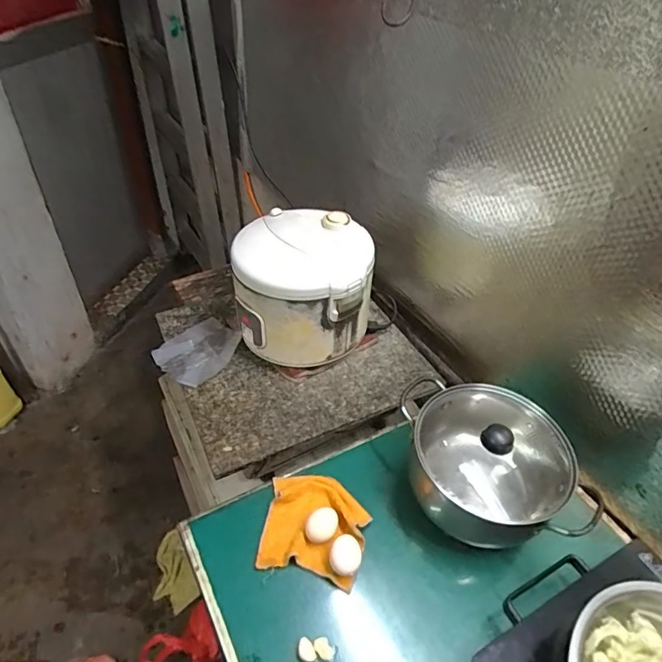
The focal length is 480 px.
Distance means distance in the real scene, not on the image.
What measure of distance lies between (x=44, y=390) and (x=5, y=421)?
0.546ft

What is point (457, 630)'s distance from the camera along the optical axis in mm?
615

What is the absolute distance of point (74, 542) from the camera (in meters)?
1.492

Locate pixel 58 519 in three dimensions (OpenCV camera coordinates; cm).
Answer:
(-88.1, 61.0, 154.3)

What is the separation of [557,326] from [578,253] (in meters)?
0.126

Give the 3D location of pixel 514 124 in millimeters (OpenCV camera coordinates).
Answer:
(267, -301, 695)

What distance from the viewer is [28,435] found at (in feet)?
5.815

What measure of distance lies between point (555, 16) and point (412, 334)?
62.7 centimetres

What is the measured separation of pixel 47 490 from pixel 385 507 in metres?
1.403

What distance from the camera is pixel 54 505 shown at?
1.574 meters

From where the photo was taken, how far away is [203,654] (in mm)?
1151

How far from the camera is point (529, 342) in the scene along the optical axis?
81.4 cm

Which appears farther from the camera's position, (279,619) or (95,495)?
(95,495)

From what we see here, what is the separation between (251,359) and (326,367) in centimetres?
15.5

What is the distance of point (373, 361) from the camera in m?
0.975

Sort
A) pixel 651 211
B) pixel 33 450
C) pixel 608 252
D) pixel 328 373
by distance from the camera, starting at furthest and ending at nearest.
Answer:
pixel 33 450 > pixel 328 373 > pixel 608 252 > pixel 651 211

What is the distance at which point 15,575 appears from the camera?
1432 mm

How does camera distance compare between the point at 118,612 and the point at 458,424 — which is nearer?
the point at 458,424

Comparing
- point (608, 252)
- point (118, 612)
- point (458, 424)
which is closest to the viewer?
point (608, 252)

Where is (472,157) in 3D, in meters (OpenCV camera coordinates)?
(0.236, -0.289, 0.796)

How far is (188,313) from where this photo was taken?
1.075 metres

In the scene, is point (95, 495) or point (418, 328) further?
point (95, 495)

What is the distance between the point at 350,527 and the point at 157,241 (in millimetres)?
1895
